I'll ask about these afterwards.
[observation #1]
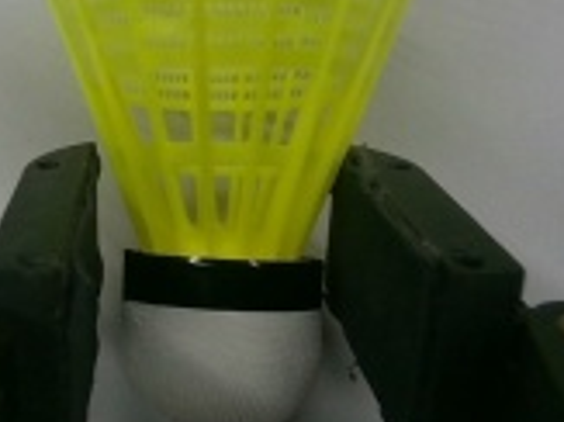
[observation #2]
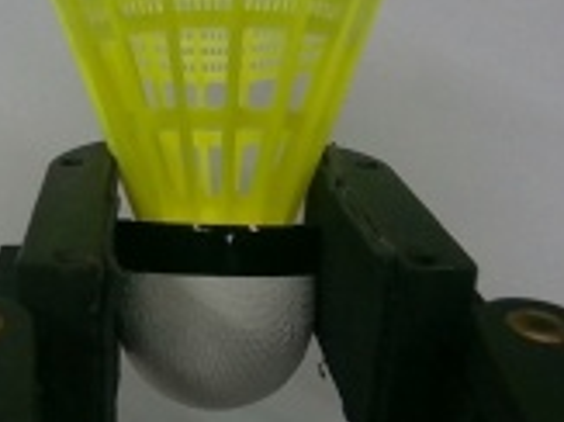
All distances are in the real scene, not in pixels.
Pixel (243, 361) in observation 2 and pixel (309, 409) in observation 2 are 2.7 in apart.
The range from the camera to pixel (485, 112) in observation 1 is 5.1 in.
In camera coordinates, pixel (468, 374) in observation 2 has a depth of 2.9 in.
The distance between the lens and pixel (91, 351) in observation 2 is 2.8 in.
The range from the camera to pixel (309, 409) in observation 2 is 5.9 in.
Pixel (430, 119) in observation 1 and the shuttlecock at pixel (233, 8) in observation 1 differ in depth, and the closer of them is the shuttlecock at pixel (233, 8) in observation 1.
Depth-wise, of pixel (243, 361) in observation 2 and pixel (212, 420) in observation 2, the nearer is pixel (243, 361) in observation 2.
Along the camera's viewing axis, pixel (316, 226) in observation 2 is 3.6 in out.
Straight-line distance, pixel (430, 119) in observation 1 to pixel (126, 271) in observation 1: 2.6 in.
